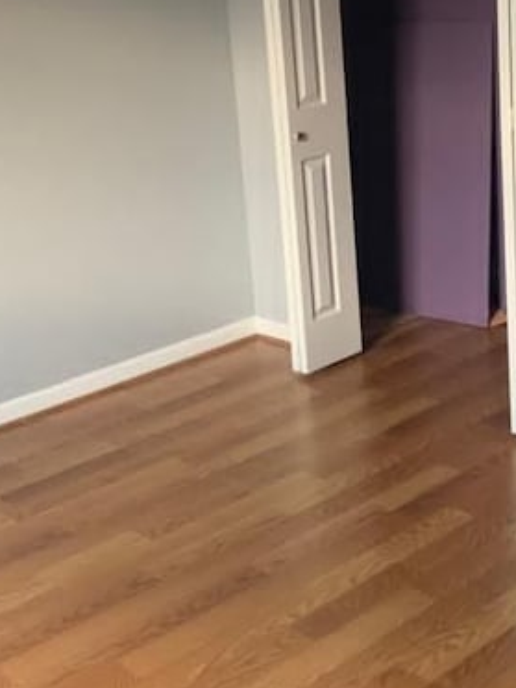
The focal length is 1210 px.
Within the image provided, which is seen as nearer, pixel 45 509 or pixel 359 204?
pixel 45 509

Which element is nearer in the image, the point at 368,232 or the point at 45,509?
the point at 45,509

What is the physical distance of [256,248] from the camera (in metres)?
4.68

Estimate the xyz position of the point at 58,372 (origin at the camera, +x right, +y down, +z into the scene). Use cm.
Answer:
(-67, 9, 422)

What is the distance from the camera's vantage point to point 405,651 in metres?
2.62

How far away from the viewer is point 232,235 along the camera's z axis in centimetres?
464

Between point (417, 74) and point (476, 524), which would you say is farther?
point (417, 74)

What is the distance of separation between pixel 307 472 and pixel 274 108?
1.26 m

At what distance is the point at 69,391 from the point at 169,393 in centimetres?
34

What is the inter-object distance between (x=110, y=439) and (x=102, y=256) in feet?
2.27

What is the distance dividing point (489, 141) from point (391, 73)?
0.53m

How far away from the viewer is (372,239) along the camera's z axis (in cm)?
498

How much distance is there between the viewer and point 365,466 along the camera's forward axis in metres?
3.53

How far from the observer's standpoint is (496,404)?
388cm

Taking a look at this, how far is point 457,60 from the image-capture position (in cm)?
448

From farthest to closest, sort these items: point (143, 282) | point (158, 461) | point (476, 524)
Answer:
point (143, 282) > point (158, 461) > point (476, 524)

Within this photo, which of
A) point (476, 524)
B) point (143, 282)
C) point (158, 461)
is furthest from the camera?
point (143, 282)

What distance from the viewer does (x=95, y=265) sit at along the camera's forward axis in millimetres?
4240

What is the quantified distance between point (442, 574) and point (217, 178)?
210cm

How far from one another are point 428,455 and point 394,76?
1.79 meters

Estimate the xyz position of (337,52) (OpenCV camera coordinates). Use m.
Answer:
(0.27, -1.01, 4.14)

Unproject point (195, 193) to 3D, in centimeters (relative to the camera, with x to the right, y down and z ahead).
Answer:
(-23, -56, 449)

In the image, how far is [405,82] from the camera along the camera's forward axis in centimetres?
466
